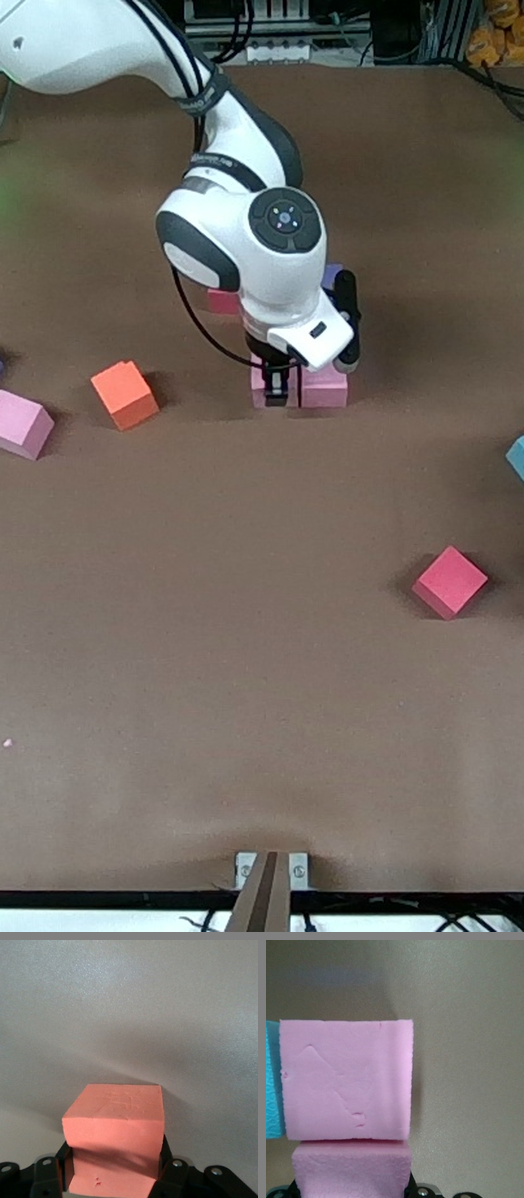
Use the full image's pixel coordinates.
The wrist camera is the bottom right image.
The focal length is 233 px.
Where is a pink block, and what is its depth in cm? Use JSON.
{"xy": [350, 1186], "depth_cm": 11.7}
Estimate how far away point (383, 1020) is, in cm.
16.7
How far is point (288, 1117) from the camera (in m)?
0.116
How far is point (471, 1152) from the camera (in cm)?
18.1
